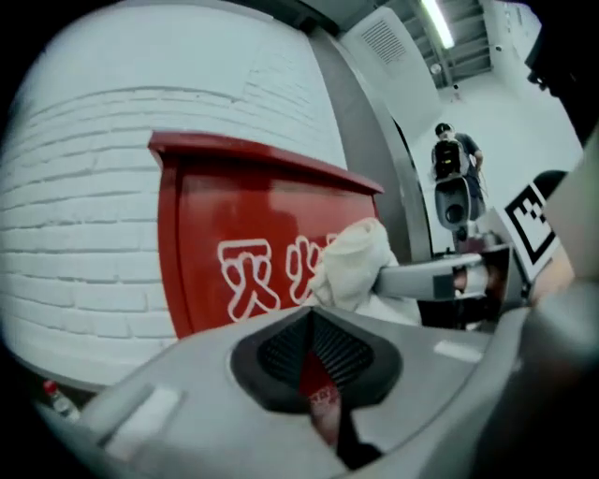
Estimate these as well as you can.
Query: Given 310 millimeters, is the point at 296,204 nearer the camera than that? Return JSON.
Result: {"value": true}
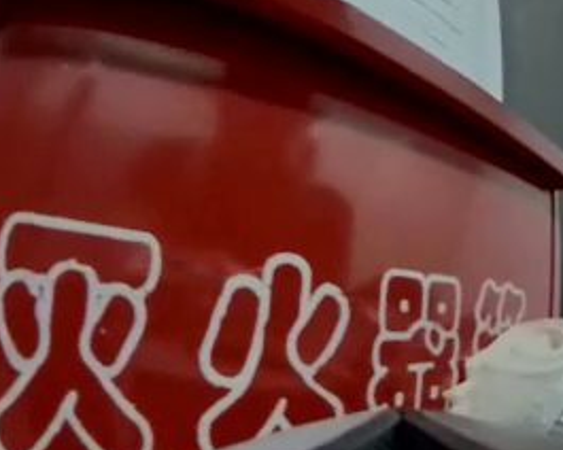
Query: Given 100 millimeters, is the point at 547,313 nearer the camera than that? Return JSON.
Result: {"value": false}
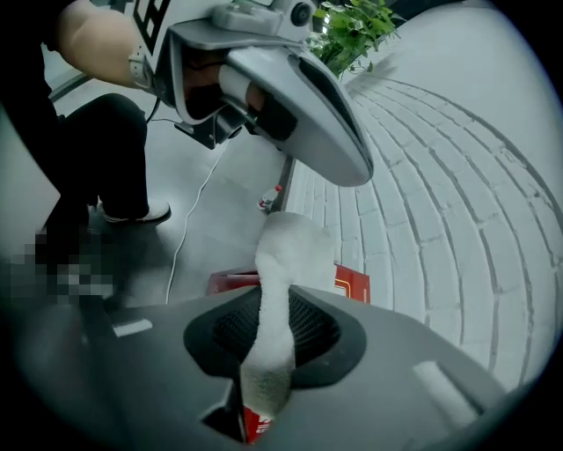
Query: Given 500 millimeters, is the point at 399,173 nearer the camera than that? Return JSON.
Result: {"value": true}
